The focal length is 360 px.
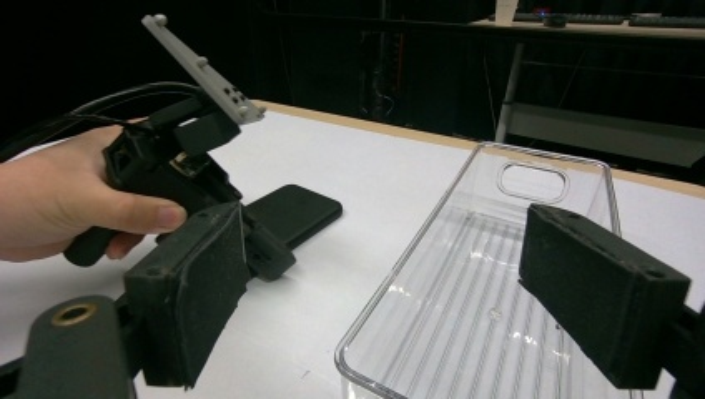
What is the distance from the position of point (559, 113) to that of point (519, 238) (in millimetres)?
1508

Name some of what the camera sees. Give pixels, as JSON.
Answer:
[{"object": "clear plastic bin", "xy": [499, 275]}]

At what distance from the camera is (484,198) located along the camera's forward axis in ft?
1.118

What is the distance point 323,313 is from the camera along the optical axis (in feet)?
0.812

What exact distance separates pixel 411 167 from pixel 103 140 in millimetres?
320

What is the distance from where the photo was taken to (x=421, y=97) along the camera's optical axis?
1.969 meters

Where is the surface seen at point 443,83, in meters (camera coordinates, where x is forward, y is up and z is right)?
(1.755, 0.559, 0.443)

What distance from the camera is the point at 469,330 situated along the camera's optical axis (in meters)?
0.233

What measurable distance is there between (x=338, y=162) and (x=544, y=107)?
1464 millimetres

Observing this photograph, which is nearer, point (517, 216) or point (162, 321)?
point (162, 321)

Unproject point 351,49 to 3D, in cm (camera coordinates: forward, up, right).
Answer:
(163.4, 67.9, -0.2)

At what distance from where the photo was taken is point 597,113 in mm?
1656

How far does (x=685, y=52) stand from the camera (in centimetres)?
83.6

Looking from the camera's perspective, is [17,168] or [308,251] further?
[308,251]

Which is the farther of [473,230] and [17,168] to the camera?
[473,230]

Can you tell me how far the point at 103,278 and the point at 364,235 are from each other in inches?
8.29

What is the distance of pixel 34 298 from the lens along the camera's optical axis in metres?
0.258

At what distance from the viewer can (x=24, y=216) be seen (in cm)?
19.5
